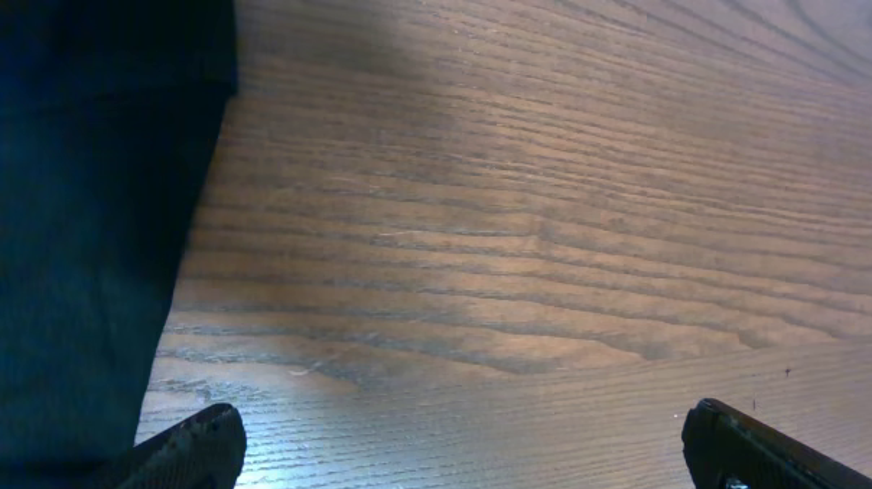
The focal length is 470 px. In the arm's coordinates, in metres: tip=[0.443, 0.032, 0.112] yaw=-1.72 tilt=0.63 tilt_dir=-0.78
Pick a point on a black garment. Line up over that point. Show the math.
Black garment: at (117, 67)
Going straight down, the gripper lands at: (354, 347)
Gap right in the picture ≈ -0.090 m
Gap up in the picture ≈ 0.107 m
Picture right, in the arm's axes = (cos(yaw), sin(yaw)) = (cos(-1.72), sin(-1.72)) = (-0.149, -0.989)
Picture up, in the arm's axes = (-sin(yaw), cos(yaw)) = (0.989, -0.149)
Move = gap right * picture right + gap up * picture up = -0.090 * (-0.149, -0.989) + 0.107 * (0.989, -0.149) = (0.119, 0.073) m
New position = tip + move = (0.443, 0.032) + (0.119, 0.073) = (0.562, 0.105) m
Length of the move = sqrt(0.119^2 + 0.073^2) = 0.140 m
Lined up before the move (within 0.02 m)? 0.140 >= 0.02, so no
